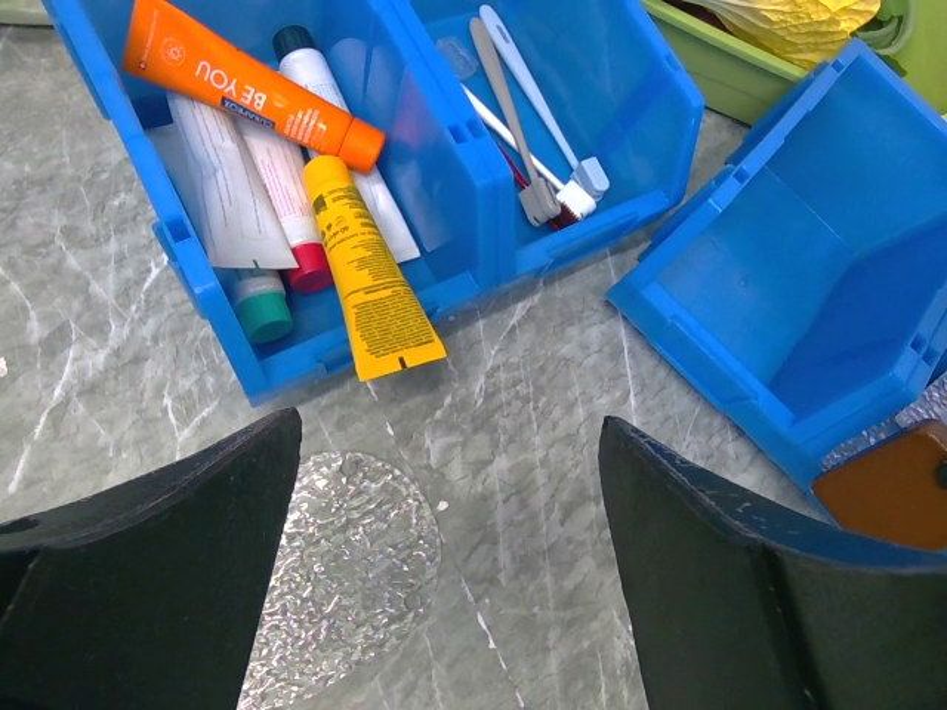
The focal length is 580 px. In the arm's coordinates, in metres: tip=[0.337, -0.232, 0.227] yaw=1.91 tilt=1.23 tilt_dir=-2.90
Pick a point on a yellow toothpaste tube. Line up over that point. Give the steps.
Yellow toothpaste tube: pixel (392, 336)
Where the gripper would land: (370, 501)
Gap right in the image ≈ -0.002 m
Gap up in the image ≈ 0.076 m
Image right, in the arm's axes = (cos(yaw), sin(yaw)) = (cos(1.91), sin(1.91)) = (-0.333, 0.943)
Image up, in the arm's axes = (-sin(yaw), cos(yaw)) = (-0.943, -0.333)
Move = gap right × image right + gap up × image up = -0.002 × (-0.333, 0.943) + 0.076 × (-0.943, -0.333) = (-0.071, -0.027) m
New position = tip + move = (0.337, -0.232) + (-0.071, -0.027) = (0.266, -0.259) m
Length of the move = √((-0.071)² + (-0.027)²) = 0.076 m
Lined up already (within 0.02 m)? 0.076 ≥ 0.02, so no
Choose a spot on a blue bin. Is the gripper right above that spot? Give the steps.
Blue bin: pixel (790, 292)
Where the gripper would land: (370, 501)
Gap right in the image ≈ 0.321 m
Gap up in the image ≈ 0.174 m
Image right, in the arm's axes = (cos(yaw), sin(yaw)) = (cos(1.91), sin(1.91)) = (-0.333, 0.943)
Image up, in the arm's axes = (-sin(yaw), cos(yaw)) = (-0.943, -0.333)
Move = gap right × image right + gap up × image up = 0.321 × (-0.333, 0.943) + 0.174 × (-0.943, -0.333) = (-0.271, 0.245) m
New position = tip + move = (0.337, -0.232) + (-0.271, 0.245) = (0.066, 0.013) m
Length of the move = √((-0.271)² + 0.245²) = 0.365 m
Lined up (within 0.02 m)? 0.365 ≥ 0.02, so no
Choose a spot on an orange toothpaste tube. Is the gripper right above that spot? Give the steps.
Orange toothpaste tube: pixel (172, 52)
Where the gripper would land: (370, 501)
Gap right in the image ≈ -0.134 m
Gap up in the image ≈ 0.234 m
Image right, in the arm's axes = (cos(yaw), sin(yaw)) = (cos(1.91), sin(1.91)) = (-0.333, 0.943)
Image up, in the arm's axes = (-sin(yaw), cos(yaw)) = (-0.943, -0.333)
Move = gap right × image right + gap up × image up = -0.134 × (-0.333, 0.943) + 0.234 × (-0.943, -0.333) = (-0.176, -0.204) m
New position = tip + move = (0.337, -0.232) + (-0.176, -0.204) = (0.161, -0.436) m
Length of the move = √((-0.176)² + (-0.204)²) = 0.269 m
Lined up (within 0.02 m)? 0.269 ≥ 0.02, so no
